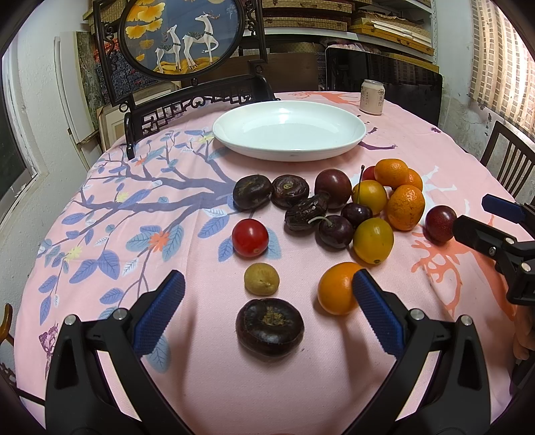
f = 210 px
If I stand where the camera is, which way do I move my hand to go from the red cherry tomato at (249,234) to the orange fruit at (337,299), left or right? Return JSON. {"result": "right"}
Would a gripper moving from the orange fruit at (337,299) to the red cherry tomato at (249,234) need to go rightward in the frame? Return JSON. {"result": "no"}
